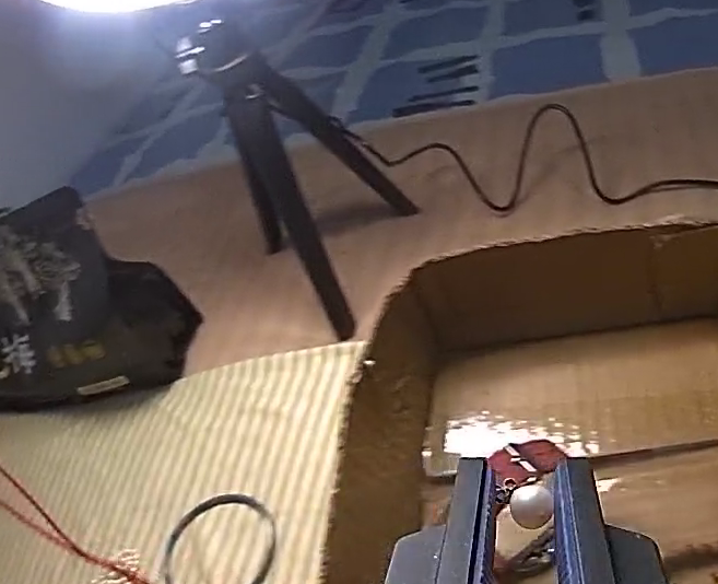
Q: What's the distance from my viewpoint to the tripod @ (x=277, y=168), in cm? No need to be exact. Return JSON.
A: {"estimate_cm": 39}
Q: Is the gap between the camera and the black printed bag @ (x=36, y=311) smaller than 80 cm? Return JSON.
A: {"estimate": true}
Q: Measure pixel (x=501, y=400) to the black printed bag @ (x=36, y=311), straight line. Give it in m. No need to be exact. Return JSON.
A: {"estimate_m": 0.32}
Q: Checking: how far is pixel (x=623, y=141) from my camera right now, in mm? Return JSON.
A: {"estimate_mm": 442}
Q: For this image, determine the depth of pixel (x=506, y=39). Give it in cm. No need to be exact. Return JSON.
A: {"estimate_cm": 67}
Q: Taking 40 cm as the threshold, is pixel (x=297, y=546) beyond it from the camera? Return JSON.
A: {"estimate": false}
